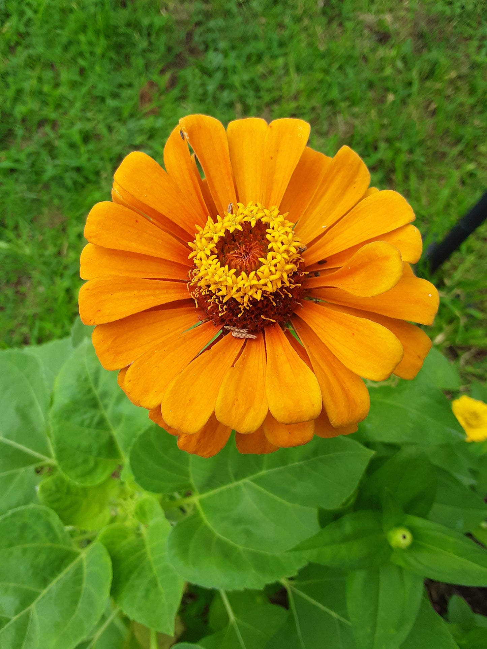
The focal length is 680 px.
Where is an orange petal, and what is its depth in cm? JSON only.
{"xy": [393, 300], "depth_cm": 18.1}
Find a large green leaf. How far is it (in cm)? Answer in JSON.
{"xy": [260, 511], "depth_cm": 21.4}
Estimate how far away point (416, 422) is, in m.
0.212
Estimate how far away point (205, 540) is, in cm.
21.2
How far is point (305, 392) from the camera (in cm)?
16.6
